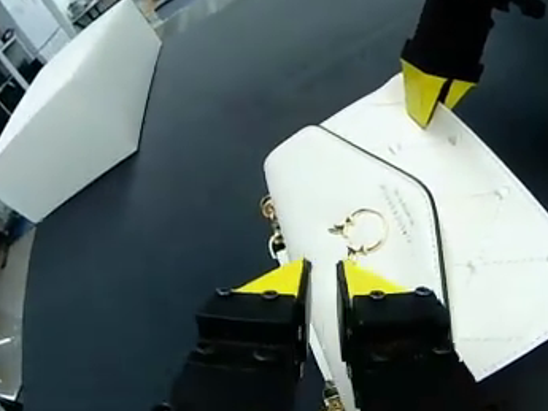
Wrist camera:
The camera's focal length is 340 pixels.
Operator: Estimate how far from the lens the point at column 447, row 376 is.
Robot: Close to 6.2 centimeters.
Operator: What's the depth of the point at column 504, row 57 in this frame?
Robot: The camera is 25.0 centimeters from the point at column 504, row 57.
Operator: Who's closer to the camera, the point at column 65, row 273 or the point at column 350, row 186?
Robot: The point at column 350, row 186, I think.
